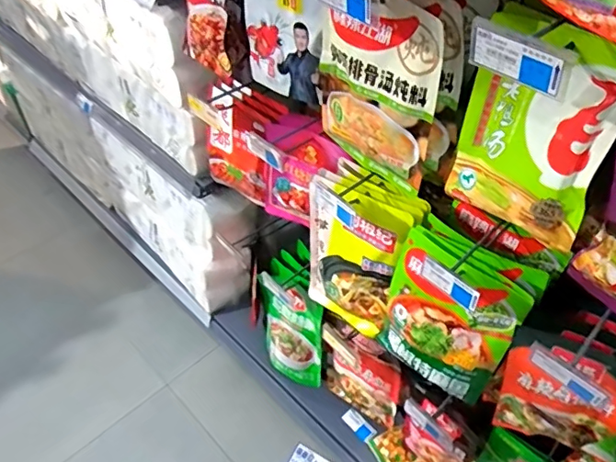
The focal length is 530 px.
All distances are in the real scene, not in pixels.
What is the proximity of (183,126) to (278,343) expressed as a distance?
53.1 cm

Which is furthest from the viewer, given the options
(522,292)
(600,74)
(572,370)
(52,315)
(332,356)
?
(52,315)

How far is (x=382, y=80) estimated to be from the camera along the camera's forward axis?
2.122 ft

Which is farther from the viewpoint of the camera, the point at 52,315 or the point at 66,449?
the point at 52,315

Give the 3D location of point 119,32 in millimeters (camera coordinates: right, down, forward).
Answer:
(-382, -409, 1105)

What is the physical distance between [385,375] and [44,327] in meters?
1.152

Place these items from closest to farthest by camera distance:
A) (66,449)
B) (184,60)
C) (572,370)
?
(572,370) → (184,60) → (66,449)

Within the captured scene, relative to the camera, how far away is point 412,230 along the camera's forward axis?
2.550 feet

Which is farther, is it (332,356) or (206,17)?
(332,356)

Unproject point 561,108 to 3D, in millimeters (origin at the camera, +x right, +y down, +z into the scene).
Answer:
(277, -134, 539)

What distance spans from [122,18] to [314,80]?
0.481 metres

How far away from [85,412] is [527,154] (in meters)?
1.285

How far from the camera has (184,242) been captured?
1.397 metres

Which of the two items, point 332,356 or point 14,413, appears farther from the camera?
point 14,413

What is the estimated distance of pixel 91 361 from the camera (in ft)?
4.923

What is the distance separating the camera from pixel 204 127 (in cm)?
107.7

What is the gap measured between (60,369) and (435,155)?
47.89 inches

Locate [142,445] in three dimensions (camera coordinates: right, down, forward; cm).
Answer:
(-39.8, 52.1, 139.6)

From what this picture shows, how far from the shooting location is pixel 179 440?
54.84 inches

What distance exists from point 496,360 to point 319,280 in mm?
343

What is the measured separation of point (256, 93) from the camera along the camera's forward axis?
38.62 inches

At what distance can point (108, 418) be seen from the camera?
4.689 ft

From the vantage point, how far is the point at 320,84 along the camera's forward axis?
791mm
